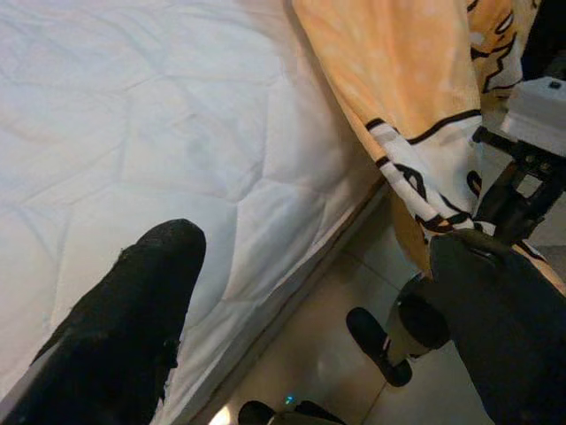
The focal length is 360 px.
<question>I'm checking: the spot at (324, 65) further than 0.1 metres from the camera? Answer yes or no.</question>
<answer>yes</answer>
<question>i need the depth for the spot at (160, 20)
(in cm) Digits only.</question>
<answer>33.1</answer>
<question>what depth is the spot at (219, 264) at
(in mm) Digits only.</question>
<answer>270</answer>
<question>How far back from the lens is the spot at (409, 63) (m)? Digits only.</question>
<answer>0.307</answer>
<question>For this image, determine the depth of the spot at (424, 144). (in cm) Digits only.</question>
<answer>29.4</answer>
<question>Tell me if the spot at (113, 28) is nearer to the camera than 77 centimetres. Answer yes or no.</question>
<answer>yes</answer>
